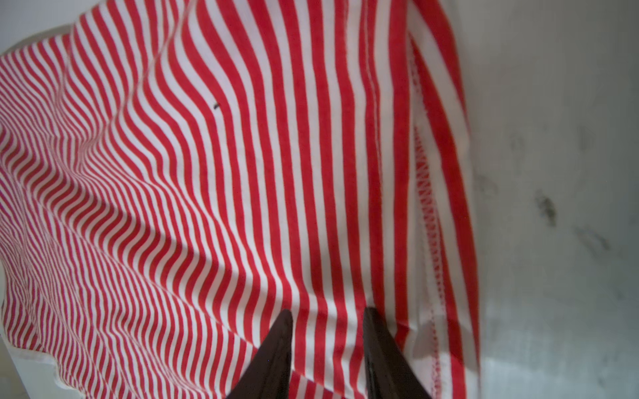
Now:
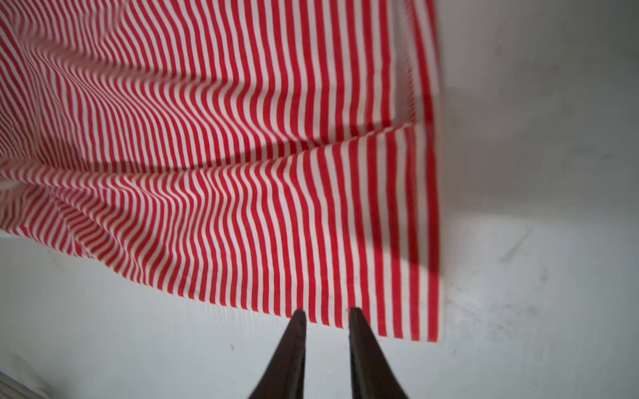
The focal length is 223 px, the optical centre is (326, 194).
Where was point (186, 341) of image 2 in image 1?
out of view
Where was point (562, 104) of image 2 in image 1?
out of view
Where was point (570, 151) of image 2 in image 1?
out of view
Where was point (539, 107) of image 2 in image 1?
out of view
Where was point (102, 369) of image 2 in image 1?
out of view
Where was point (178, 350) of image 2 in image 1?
out of view
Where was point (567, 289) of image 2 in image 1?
out of view
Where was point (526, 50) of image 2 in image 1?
out of view
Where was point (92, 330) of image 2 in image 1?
out of view
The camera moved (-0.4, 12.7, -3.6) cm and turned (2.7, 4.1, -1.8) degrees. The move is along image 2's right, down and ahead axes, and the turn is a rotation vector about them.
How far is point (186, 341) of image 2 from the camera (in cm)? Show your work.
In image 1: out of view, so can't triangulate
Depth by eye ≈ 23.1 cm
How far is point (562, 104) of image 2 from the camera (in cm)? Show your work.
In image 1: out of view, so can't triangulate
Depth by eye ≈ 10.5 cm
